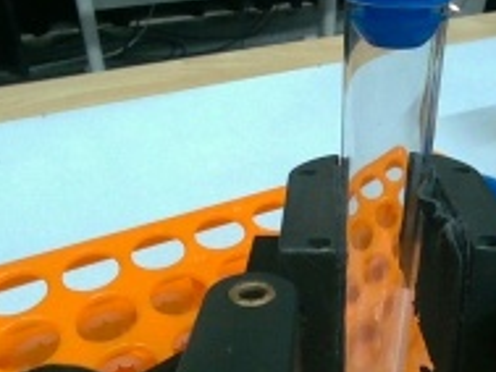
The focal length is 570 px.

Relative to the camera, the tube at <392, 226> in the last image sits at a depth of 3 in.
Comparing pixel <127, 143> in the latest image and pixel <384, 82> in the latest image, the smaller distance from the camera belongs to pixel <384, 82> in the latest image.
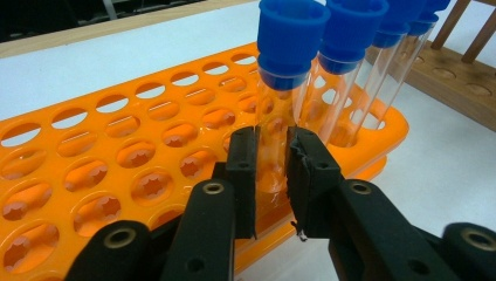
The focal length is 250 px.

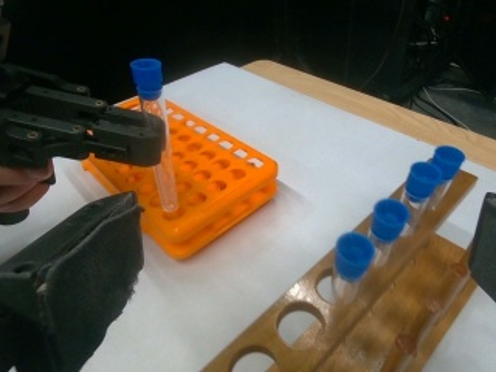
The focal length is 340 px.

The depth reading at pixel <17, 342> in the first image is 7 in.
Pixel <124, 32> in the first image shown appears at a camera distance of 83 in.
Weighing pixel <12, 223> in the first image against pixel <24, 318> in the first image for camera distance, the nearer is pixel <24, 318> in the first image.
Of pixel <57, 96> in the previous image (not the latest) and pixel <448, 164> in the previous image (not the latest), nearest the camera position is pixel <448, 164> in the previous image (not the latest).
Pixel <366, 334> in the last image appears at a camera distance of 9 in.
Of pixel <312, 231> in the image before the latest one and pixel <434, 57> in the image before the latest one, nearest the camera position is pixel <312, 231> in the image before the latest one.
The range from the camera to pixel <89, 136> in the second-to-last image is 5 in.
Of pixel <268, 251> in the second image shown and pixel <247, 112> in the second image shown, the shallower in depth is pixel <268, 251> in the second image shown.
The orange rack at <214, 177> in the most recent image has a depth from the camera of 12 in.
